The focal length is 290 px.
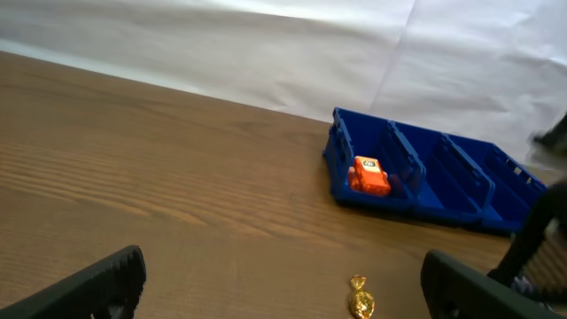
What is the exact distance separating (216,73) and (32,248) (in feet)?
1.480

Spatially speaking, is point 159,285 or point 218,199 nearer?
point 159,285

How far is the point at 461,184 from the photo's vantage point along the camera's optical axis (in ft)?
1.386

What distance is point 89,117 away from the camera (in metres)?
0.445

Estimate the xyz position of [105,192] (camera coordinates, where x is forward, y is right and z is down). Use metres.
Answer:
(0.322, -0.193, 0.037)

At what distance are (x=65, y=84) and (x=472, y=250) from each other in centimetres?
71.0

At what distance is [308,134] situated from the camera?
569mm

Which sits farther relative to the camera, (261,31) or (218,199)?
(261,31)

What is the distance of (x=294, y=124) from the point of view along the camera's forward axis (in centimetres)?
59.6

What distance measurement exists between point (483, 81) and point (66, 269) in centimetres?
74.4

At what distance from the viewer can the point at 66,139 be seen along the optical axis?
38.8cm

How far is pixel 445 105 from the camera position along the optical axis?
2.025 feet

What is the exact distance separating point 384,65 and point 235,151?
14.10 inches

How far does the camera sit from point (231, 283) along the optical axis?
0.865 ft

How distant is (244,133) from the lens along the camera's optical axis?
514 millimetres

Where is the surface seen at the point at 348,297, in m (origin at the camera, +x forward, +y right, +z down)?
(0.278, 0.069, 0.133)
